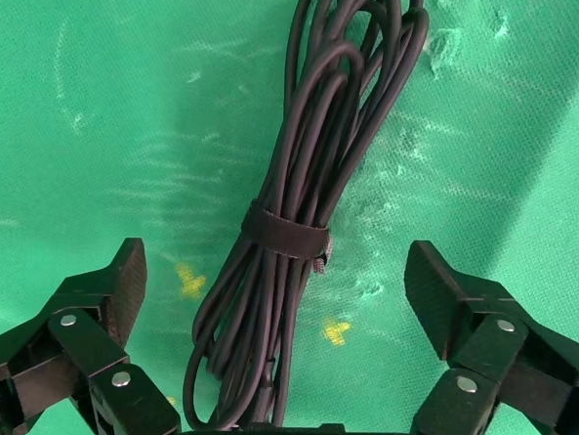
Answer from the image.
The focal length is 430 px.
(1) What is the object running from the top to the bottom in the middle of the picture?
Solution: A bundled black cable
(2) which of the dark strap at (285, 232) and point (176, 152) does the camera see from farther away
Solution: point (176, 152)
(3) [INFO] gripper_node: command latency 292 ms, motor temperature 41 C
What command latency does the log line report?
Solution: The log line reports a command latency of 292 ms.
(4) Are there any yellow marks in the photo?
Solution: Yes, there are a few yellow marks on the surface.
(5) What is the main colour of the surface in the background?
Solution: The surface is mainly green.
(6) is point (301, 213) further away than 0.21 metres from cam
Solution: No
